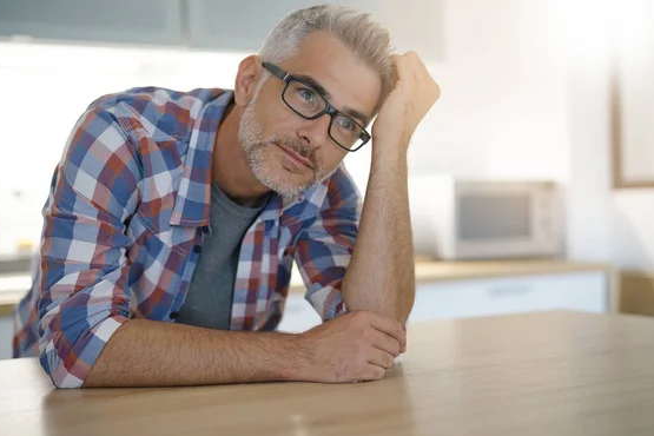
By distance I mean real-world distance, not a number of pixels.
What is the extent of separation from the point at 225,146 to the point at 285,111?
0.18 metres

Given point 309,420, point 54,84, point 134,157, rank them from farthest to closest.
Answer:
1. point 54,84
2. point 134,157
3. point 309,420

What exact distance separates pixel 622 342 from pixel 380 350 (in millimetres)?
467

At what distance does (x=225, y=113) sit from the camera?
5.20 feet

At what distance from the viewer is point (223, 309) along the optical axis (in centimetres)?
155

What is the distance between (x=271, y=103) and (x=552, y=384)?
0.66 meters

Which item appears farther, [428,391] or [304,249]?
[304,249]

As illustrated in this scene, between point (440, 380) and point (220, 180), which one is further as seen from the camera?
point (220, 180)

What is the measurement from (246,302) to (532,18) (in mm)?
2628

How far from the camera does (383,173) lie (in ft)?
5.00

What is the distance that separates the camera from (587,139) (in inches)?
140

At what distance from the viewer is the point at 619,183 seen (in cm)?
353

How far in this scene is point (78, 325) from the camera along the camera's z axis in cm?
115

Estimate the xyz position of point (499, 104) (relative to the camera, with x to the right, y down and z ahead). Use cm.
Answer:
(78, -51, 380)

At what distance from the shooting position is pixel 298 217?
1579 millimetres

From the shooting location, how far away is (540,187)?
344 cm

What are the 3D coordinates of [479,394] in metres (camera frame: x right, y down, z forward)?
(0.18, 0.21, 1.01)

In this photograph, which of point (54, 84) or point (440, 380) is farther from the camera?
point (54, 84)

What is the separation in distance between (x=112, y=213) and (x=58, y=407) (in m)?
0.37

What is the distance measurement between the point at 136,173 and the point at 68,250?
178mm

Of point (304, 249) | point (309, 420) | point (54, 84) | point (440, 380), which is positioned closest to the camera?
point (309, 420)

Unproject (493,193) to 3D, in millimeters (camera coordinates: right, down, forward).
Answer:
(662, -96, 3349)

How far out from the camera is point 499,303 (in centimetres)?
305
